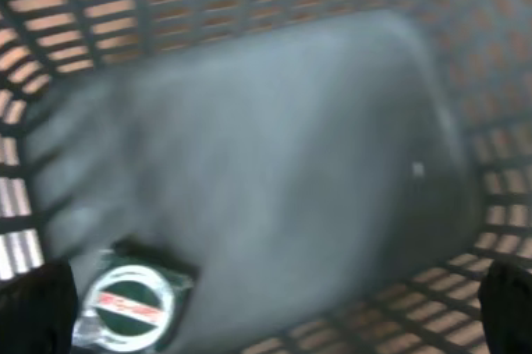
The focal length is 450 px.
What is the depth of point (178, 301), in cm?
31.4
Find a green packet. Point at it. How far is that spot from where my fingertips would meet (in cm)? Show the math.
Where the fingertips would meet: at (269, 288), depth ≈ 9.5 cm
Green packet: at (137, 294), depth ≈ 30.4 cm
Ahead = object depth - fingertip depth = 30.4 - 9.5 = 20.9 cm
Right of the fingertips ≈ -9.2 cm
Down from the fingertips ≈ 7.9 cm
Straight-line distance = √(ahead² + right² + down²) = √(20.9² + (-9.2)² + 7.9²) = 24.2 cm
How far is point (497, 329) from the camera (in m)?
0.085
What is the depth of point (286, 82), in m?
0.386
